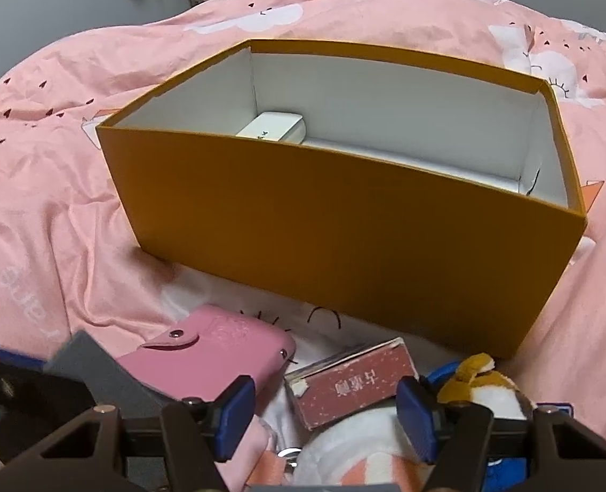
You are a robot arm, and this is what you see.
Prompt: How far back from the lens is the orange box at x=345, y=229? Use a full sentence.
Response: From the viewpoint of this photo, the orange box at x=345, y=229 is 21 cm away.

Prompt: Farther one, the white box at x=276, y=126 or point x=166, y=11? Use a full sentence.
Response: Between point x=166, y=11 and the white box at x=276, y=126, the one that lies farther from the camera is point x=166, y=11.

Prompt: If I'm looking through this camera, how far away is point x=347, y=32? Use a full sentence.
Response: The depth of point x=347, y=32 is 49 cm.

Prompt: How much greater is the camera distance to point x=24, y=226 than to point x=358, y=273? Use a full sentence.
Response: The range offset of point x=24, y=226 beyond point x=358, y=273 is 4 cm.

